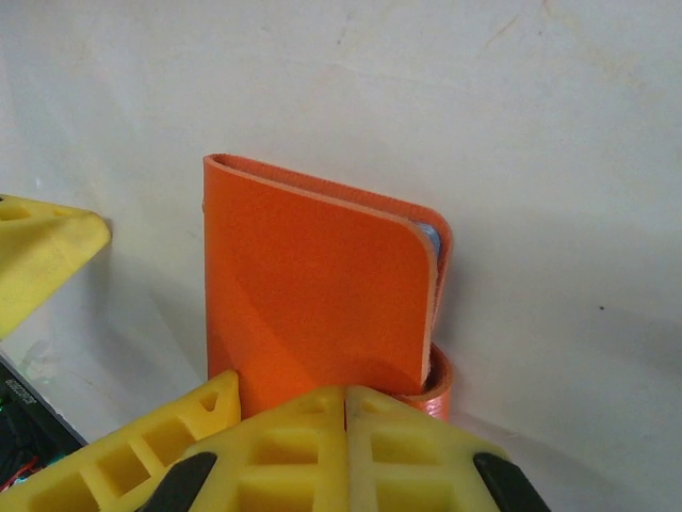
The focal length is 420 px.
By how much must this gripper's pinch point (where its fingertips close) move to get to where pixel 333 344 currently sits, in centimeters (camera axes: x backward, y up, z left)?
(-0.4, 1.3, 0.3)

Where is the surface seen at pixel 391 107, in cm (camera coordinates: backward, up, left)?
(-8.9, 3.2, -1.1)

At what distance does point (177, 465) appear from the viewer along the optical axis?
6.1 cm

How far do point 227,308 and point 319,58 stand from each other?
6.9 cm

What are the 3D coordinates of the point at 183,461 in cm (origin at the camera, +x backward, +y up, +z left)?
(-6.2, -3.1, 2.3)

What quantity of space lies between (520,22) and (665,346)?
6.0 cm

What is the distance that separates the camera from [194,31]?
11.9cm

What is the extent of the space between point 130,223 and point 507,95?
0.147 metres

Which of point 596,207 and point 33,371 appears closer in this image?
point 596,207

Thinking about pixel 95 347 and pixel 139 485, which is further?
pixel 95 347

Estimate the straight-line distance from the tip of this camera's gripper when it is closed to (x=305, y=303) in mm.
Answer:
25

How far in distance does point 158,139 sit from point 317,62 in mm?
72

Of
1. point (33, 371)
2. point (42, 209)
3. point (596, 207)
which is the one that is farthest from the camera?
point (33, 371)

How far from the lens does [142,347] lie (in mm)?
188

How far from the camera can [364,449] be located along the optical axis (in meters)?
0.065

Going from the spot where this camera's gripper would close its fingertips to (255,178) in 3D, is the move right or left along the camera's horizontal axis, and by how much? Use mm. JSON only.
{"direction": "left", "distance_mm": 21}

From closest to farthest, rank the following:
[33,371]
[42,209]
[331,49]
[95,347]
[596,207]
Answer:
[596,207] < [331,49] < [42,209] < [95,347] < [33,371]

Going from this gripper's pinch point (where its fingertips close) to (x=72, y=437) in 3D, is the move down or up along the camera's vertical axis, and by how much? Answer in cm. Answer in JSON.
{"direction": "down", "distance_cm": 8.9}

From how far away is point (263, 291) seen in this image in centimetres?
10.6

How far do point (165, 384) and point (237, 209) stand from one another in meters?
0.115

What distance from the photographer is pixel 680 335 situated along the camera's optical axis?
2.70 inches

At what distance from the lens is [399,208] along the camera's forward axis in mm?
92

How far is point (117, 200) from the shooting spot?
169 millimetres

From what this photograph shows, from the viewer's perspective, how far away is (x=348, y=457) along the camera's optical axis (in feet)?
0.206

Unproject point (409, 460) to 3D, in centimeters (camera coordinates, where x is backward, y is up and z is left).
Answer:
(-7.3, -3.6, -1.2)

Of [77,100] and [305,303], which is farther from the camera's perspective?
[77,100]

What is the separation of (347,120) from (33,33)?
16.8 centimetres
